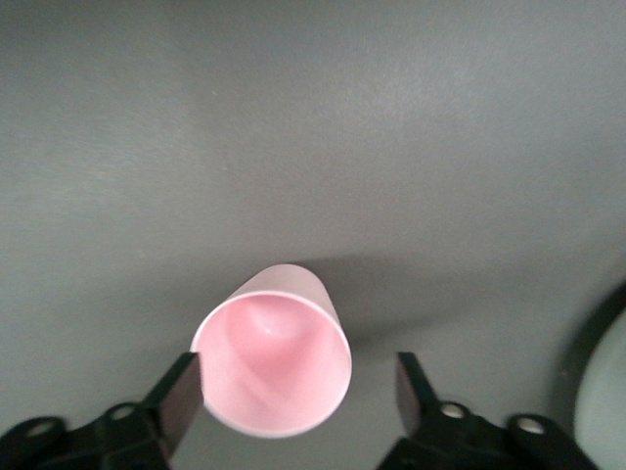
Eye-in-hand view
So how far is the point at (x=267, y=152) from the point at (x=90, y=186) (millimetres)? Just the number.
120
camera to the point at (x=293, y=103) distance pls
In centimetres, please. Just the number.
23.9
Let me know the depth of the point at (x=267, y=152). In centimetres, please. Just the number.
24.4
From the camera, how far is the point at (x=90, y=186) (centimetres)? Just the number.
24.9
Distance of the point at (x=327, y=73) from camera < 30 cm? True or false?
true
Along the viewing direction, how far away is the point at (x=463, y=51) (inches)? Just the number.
9.1
